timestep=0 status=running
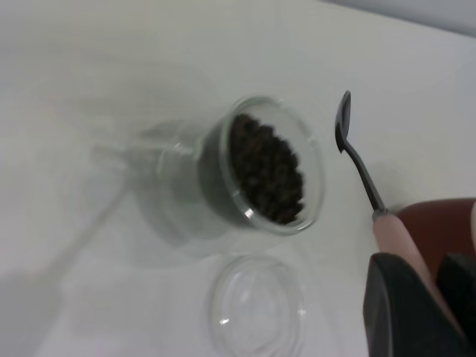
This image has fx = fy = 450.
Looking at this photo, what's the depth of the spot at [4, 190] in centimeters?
24.9
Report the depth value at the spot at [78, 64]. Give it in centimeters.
29.6
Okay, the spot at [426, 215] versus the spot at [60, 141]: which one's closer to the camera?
spot at [60, 141]
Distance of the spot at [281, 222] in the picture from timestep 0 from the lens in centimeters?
27.8
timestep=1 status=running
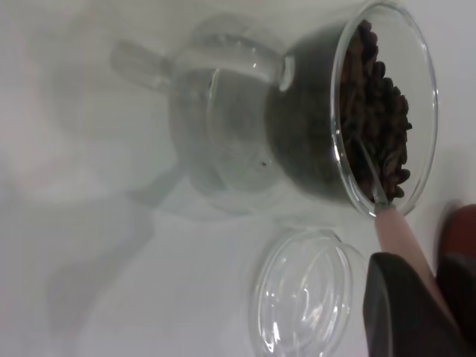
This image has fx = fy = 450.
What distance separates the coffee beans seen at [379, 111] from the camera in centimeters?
20.5
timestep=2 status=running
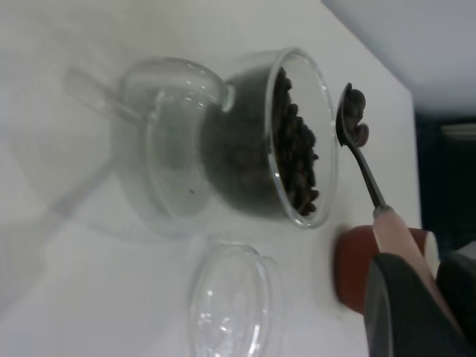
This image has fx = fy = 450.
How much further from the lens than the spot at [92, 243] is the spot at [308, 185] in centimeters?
3.5
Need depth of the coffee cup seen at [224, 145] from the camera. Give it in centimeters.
20.9
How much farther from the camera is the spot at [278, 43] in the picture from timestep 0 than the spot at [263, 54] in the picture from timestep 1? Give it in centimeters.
19.2
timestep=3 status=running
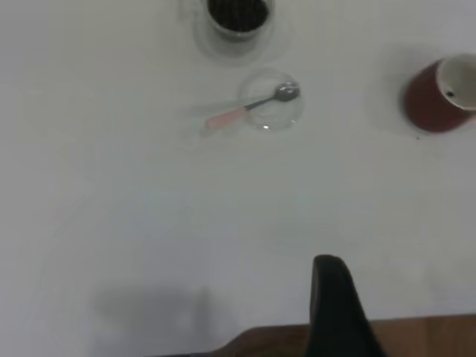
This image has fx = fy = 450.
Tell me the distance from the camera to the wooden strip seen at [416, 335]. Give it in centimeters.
58.9
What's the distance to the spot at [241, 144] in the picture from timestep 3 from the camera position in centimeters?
60.2
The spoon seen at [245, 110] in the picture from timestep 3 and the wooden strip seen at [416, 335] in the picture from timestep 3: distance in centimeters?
36.6
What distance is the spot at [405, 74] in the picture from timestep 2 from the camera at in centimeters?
79.5
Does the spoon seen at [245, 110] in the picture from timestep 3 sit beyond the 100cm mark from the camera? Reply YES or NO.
NO.
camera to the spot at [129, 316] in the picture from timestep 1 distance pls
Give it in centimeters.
19.8
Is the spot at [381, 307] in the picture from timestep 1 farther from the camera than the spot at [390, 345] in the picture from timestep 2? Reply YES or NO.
YES.
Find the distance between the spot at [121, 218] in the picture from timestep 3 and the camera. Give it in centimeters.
56.6
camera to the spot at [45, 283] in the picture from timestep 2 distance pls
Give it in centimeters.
18.8
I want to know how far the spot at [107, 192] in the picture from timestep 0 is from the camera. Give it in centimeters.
28.7
